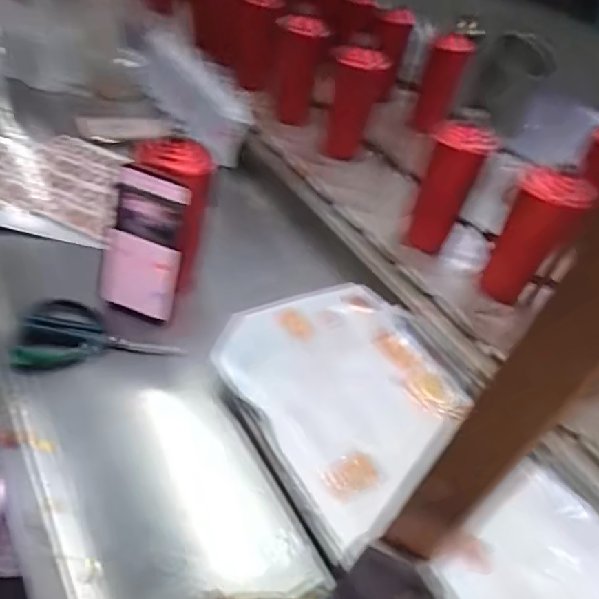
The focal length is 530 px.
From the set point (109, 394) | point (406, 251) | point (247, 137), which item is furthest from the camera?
point (247, 137)

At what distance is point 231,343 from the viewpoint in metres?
0.56

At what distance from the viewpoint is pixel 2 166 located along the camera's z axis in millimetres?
767

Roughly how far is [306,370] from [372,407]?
85 mm

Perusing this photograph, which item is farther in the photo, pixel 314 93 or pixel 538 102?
pixel 538 102

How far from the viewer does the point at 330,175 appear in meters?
0.94

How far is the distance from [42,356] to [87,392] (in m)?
0.06

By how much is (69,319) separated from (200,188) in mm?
199

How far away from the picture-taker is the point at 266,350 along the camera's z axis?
552mm

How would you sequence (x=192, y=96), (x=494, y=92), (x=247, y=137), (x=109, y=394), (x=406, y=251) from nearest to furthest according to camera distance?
(x=109, y=394)
(x=406, y=251)
(x=247, y=137)
(x=192, y=96)
(x=494, y=92)

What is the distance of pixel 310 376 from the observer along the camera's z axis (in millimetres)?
567

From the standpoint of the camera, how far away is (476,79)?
46.84 inches

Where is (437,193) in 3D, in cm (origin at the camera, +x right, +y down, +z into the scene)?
(19.7, -15.1, 75.8)

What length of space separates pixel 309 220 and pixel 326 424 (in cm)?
37.7

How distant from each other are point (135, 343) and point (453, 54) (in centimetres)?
87.9

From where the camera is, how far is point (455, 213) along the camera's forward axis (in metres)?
0.78

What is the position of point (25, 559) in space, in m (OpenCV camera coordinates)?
(-0.212, 0.201, 0.410)

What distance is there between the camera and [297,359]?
1.853 ft

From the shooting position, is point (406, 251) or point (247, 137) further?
point (247, 137)

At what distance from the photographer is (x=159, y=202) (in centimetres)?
52.9

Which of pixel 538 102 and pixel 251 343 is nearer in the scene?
pixel 251 343

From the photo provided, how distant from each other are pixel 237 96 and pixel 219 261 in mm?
316

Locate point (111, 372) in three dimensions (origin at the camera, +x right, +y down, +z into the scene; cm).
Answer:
(-19.2, 7.4, 54.3)
